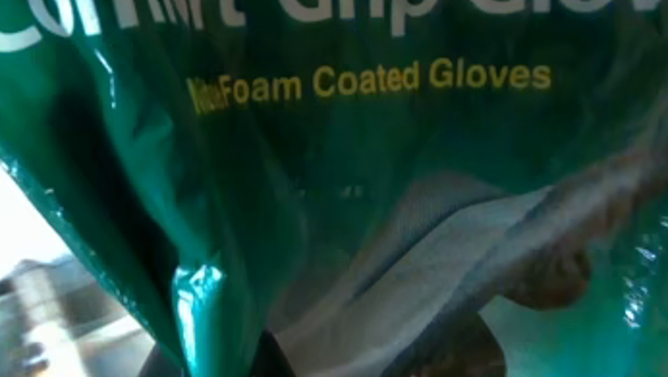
pixel <43, 126> depth (from camera): 7 centimetres
camera depth of pixel <192, 294>: 8 centimetres
pixel <195, 221> observed depth: 8 centimetres
